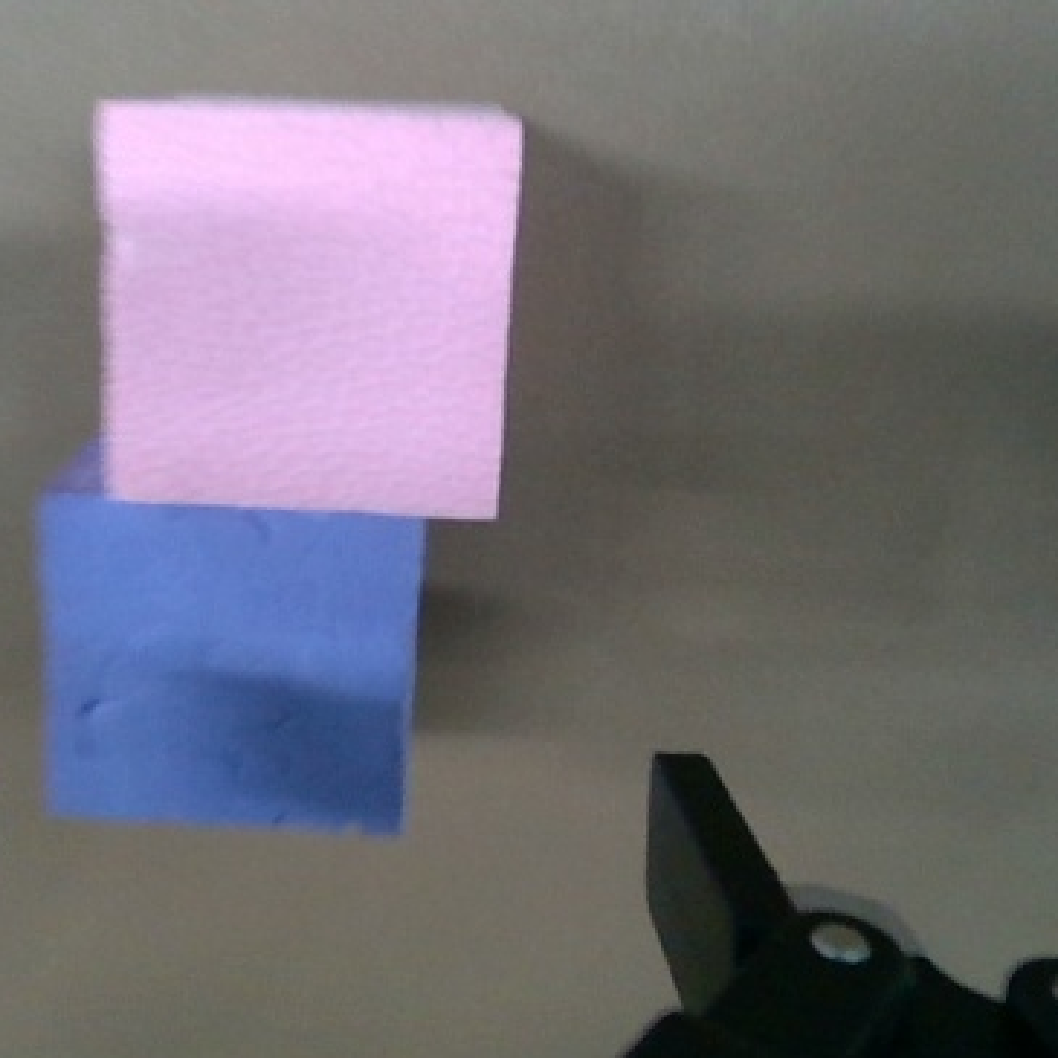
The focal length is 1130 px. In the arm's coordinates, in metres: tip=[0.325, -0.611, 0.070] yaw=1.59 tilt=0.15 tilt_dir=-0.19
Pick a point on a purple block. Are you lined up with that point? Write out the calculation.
Purple block: at (230, 665)
Going straight down, the gripper lands at: (332, 731)
Offset right in the picture: about -0.017 m
Offset up in the picture: about 0.012 m
Picture right, in the arm's axes = (cos(yaw), sin(yaw)) = (cos(1.59), sin(1.59)) = (-0.019, 1.000)
Picture up, in the arm's axes = (-sin(yaw), cos(yaw)) = (-1.000, -0.019)
Move = offset right * picture right + offset up * picture up = -0.017 * (-0.019, 1.000) + 0.012 * (-1.000, -0.019) = (-0.012, -0.017) m
Target = tip + move = (0.325, -0.611) + (-0.012, -0.017) = (0.313, -0.628) m
Length of the move = sqrt((-0.012)^2 + (-0.017)^2) = 0.021 m
Lined up (within 0.02 m)? 0.021 >= 0.02, so no
